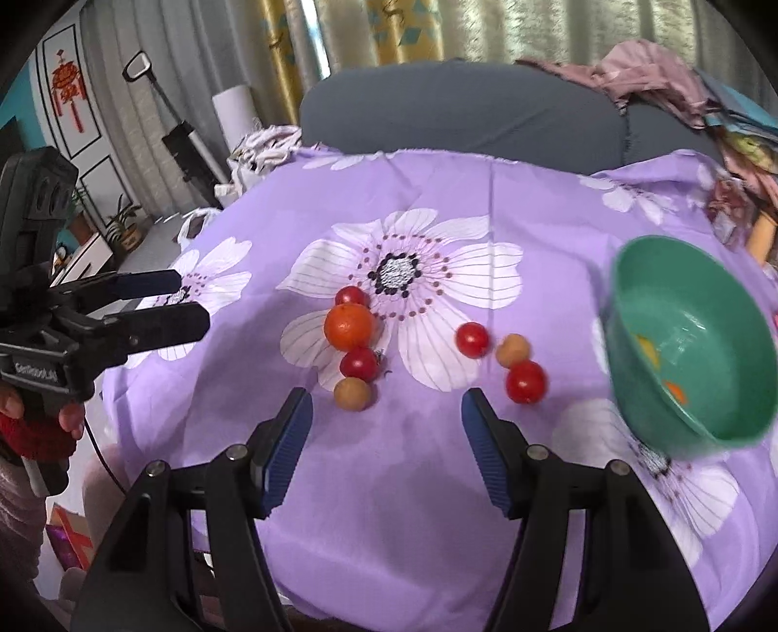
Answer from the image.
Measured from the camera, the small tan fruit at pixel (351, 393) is 7.9in away.
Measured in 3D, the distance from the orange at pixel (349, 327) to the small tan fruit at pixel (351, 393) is 2.1in.
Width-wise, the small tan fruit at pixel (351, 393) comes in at 1.1in.
